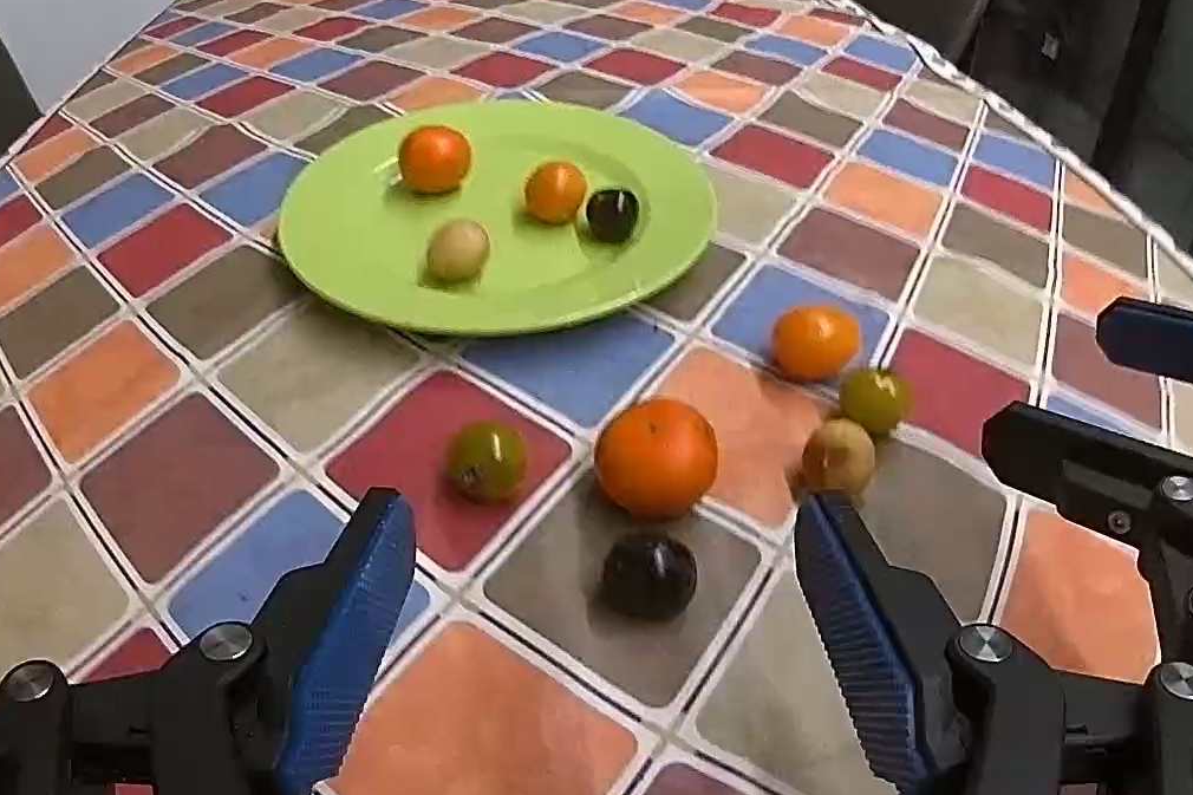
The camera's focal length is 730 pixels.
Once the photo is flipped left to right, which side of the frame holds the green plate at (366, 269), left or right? Right
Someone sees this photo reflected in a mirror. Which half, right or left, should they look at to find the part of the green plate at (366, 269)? Right
